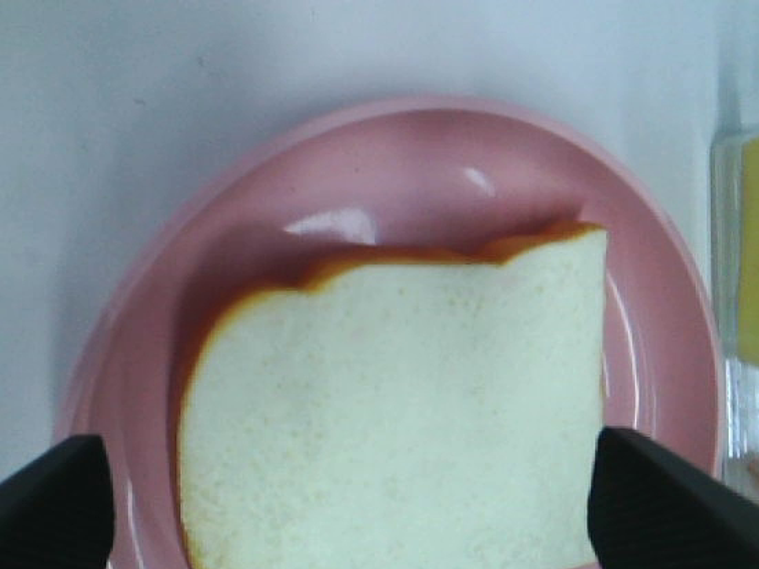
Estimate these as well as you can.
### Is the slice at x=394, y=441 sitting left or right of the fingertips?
Right, no doubt.

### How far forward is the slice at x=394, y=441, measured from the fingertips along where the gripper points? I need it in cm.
5.7cm more.

